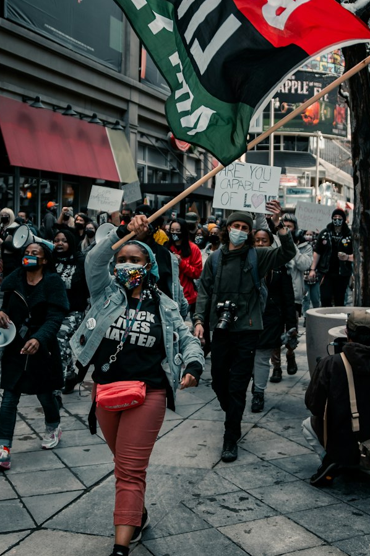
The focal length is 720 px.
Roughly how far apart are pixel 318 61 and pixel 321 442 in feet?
166

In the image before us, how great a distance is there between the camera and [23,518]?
14.3 feet

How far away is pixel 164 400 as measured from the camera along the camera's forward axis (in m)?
4.03

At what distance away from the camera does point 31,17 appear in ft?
67.2

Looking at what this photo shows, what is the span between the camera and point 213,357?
6.08 m

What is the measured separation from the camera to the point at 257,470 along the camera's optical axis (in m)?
5.36

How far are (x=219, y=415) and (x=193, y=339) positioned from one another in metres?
2.83

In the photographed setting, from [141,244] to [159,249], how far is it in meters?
1.65

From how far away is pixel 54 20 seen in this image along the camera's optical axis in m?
21.8

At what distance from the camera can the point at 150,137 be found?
99.9ft

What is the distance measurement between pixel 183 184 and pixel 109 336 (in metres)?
26.4

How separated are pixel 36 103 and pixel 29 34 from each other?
6.51 feet

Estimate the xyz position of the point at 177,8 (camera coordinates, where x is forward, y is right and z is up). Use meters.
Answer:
(4.79, -0.05, 1.80)

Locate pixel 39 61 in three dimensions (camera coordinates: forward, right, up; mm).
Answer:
(21030, -4294, 6412)

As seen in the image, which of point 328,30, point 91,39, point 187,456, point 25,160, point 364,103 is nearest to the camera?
point 328,30

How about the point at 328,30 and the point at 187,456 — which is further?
the point at 187,456

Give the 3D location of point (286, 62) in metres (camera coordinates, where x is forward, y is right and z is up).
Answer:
(4.77, 0.67, 1.42)

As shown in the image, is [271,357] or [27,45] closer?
[271,357]

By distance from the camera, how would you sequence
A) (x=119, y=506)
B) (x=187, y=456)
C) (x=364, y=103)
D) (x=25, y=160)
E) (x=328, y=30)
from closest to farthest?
1. (x=119, y=506)
2. (x=328, y=30)
3. (x=187, y=456)
4. (x=364, y=103)
5. (x=25, y=160)

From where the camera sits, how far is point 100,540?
411cm

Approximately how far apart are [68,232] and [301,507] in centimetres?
382

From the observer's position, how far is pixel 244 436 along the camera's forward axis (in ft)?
20.4

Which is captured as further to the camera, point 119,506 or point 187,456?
point 187,456
